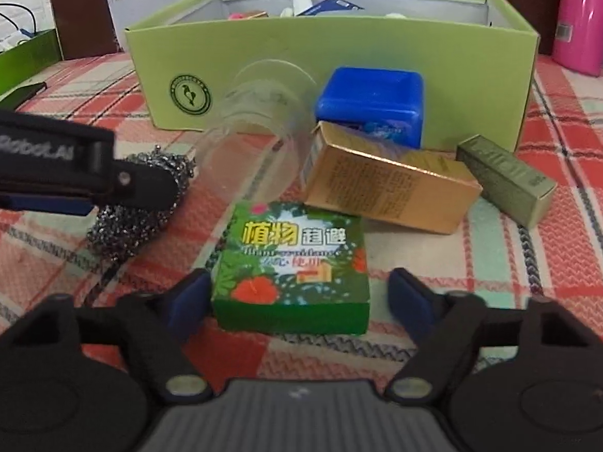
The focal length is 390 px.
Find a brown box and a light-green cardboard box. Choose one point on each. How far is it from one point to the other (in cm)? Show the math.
Brown box: pixel (353, 172), depth: about 16.5 cm
Light-green cardboard box: pixel (470, 46), depth: about 19.2 cm
Offset in the image plane: about 10.3 cm
Depth offset = 19.2 - 16.5 = 2.7 cm
Distance = sqrt(offset in the image plane^2 + depth offset^2) = sqrt(10.3^2 + 2.7^2) = 10.6 cm
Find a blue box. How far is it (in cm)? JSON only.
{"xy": [381, 102], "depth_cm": 18.4}
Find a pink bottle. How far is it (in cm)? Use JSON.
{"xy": [580, 44], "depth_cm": 31.1}
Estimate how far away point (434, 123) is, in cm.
23.0
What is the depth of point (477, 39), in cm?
18.8
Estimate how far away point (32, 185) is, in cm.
9.1
